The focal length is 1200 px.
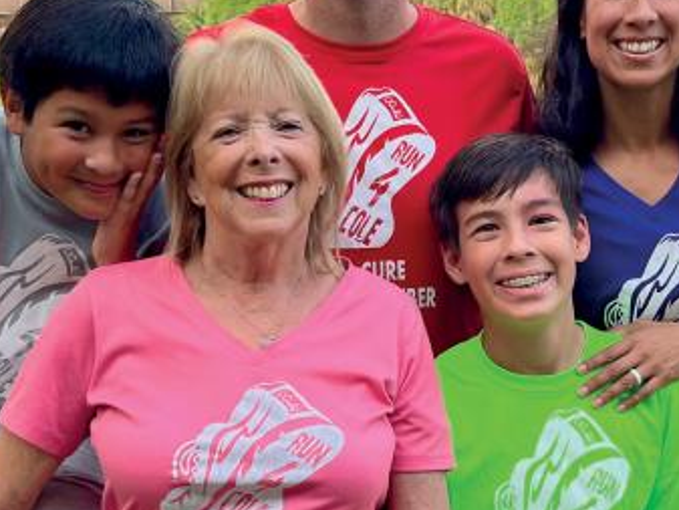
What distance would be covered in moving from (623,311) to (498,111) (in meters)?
0.72

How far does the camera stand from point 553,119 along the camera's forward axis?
9.73 ft

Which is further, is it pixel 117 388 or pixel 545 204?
pixel 545 204

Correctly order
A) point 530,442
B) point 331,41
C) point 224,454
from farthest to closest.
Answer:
point 331,41
point 530,442
point 224,454

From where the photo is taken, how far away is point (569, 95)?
295 cm

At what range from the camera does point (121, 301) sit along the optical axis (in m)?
2.21

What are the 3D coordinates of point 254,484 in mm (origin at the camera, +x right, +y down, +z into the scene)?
(-146, 396, 2064)

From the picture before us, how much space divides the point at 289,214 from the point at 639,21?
1.06 metres

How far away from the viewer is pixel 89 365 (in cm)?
218

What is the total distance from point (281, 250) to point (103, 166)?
0.41 metres

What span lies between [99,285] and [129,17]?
1.83 ft

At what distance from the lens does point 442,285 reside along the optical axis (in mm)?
3132

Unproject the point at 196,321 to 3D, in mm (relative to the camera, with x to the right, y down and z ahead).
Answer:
(-261, 121, 2186)

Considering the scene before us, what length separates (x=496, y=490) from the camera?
2.44 meters

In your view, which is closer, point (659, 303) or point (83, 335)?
point (83, 335)

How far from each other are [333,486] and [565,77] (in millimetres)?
1358

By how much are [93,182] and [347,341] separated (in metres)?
0.64

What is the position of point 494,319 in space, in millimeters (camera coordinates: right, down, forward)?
(329, 137, 2537)

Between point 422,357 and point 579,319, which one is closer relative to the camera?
point 422,357

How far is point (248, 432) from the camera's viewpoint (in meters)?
2.08

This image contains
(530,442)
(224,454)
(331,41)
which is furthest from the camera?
(331,41)

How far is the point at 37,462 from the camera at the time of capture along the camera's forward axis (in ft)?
7.28

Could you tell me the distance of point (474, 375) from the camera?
8.38 ft
